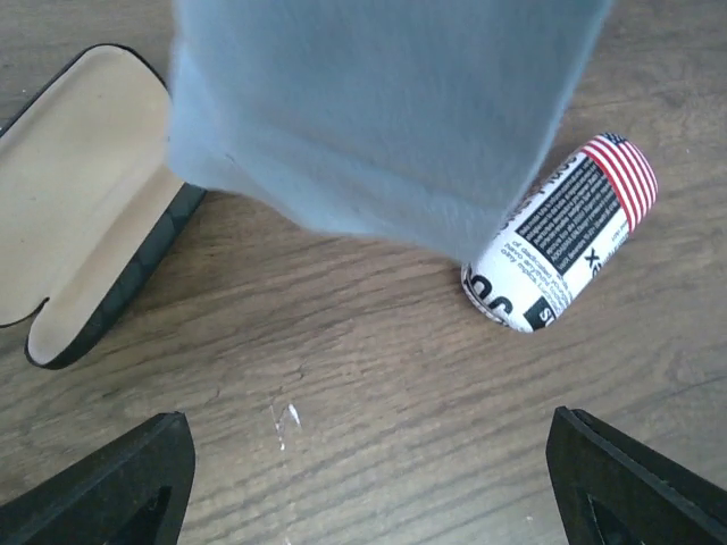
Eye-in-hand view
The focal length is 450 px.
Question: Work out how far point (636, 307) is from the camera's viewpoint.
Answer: 30 centimetres.

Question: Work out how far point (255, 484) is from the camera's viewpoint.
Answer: 23 centimetres.

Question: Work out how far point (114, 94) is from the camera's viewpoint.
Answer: 24 centimetres.

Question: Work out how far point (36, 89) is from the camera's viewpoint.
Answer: 27 centimetres.

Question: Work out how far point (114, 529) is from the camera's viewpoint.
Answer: 7 centimetres.

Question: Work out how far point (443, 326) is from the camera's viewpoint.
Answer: 27 centimetres.

